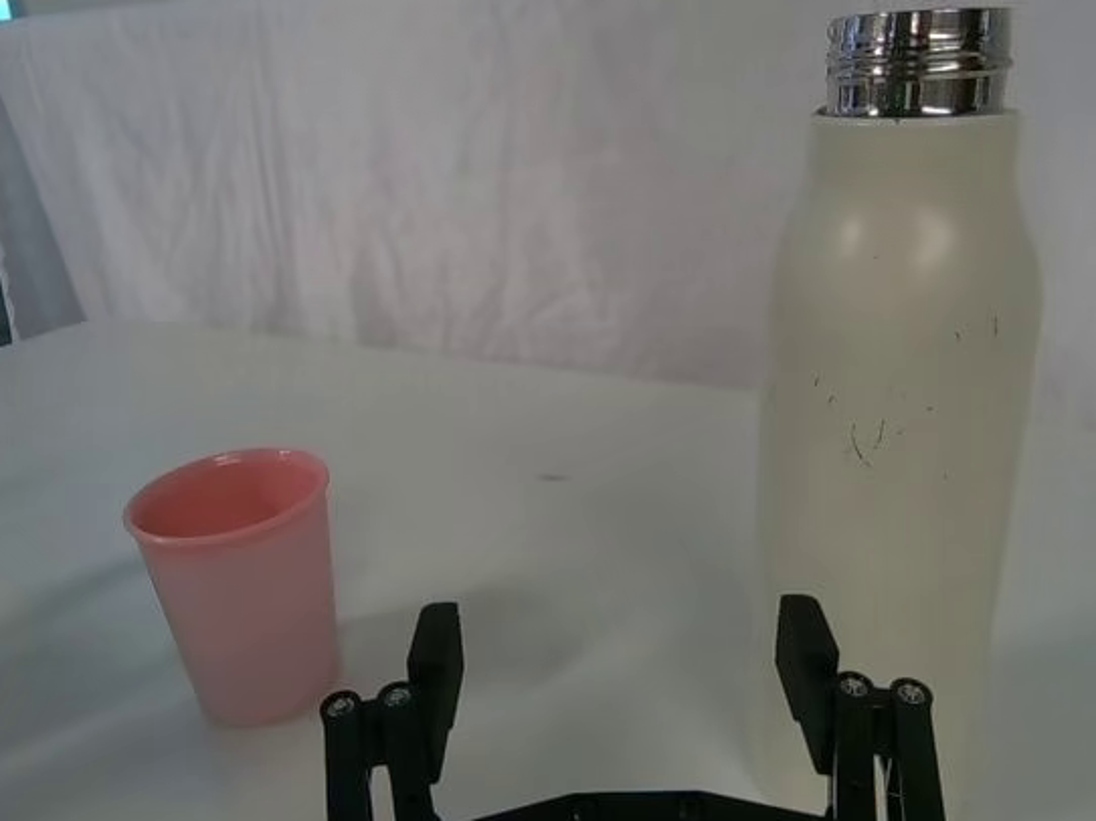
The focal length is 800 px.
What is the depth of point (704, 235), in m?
0.588
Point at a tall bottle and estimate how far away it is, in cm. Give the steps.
Location: (908, 282)
Opposite edges: (764, 390), (1024, 416)
Span in the image = √((1024 − 764)² + (416 − 390)²) = 261 px
Actual span ≈ 5.6 cm
Distance = focal length × actual span ÷ span in the image = 800 × 5.6 ÷ 261 = 17.2 cm
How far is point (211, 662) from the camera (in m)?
0.282
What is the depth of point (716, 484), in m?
0.437
